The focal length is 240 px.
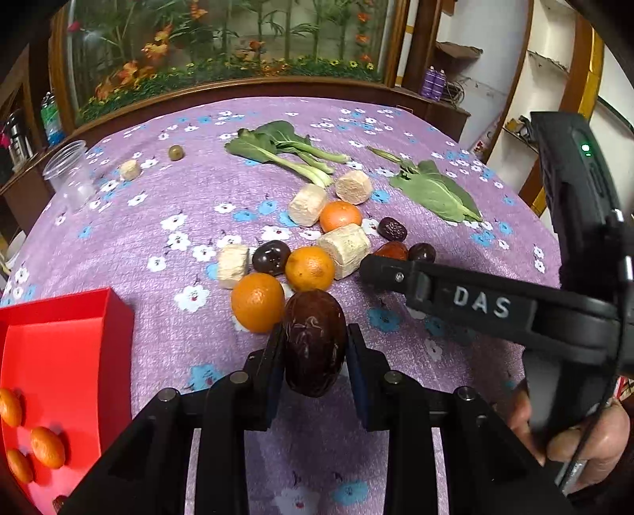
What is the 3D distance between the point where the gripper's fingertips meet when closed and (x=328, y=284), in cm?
3.7

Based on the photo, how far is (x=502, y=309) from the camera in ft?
0.187

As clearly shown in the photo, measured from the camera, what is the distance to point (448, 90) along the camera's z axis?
105.7 cm

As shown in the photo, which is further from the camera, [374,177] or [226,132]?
[226,132]

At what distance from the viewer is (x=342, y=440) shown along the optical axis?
111mm

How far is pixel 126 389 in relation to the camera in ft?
0.342

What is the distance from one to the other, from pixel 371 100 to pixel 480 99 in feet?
2.574

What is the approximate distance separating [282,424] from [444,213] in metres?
0.262

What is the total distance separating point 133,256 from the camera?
17.5cm

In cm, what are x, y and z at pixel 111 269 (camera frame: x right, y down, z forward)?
(-18.4, 0.2, 16.2)

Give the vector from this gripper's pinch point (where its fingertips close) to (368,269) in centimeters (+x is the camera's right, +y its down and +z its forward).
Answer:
(3.3, -3.3, 1.9)

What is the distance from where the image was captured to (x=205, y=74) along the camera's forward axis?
31.91 inches

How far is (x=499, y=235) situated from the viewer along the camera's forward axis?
24.9cm

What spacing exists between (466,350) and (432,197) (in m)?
0.179

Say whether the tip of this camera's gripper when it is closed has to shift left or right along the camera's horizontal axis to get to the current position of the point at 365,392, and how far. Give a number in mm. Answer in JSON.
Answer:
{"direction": "right", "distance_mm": 17}

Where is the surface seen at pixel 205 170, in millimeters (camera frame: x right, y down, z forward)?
(-138, -120, 265)

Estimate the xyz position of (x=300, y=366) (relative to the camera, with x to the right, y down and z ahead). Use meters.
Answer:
(-0.006, 0.042, 0.095)

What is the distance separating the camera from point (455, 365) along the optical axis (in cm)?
14.3

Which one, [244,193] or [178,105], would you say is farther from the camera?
[178,105]

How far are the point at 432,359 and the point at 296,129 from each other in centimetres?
39.4

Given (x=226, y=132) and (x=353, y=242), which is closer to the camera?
(x=353, y=242)

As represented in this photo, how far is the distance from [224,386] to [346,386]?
0.085 metres

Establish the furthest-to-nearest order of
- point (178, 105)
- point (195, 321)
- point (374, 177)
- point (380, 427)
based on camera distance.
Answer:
point (178, 105)
point (374, 177)
point (195, 321)
point (380, 427)

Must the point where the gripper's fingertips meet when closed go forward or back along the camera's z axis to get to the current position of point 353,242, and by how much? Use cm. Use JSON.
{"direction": "forward", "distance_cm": 3.1}

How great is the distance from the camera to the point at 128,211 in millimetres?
212

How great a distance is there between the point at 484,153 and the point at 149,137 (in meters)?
1.507

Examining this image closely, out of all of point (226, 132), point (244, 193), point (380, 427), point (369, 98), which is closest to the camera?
point (380, 427)
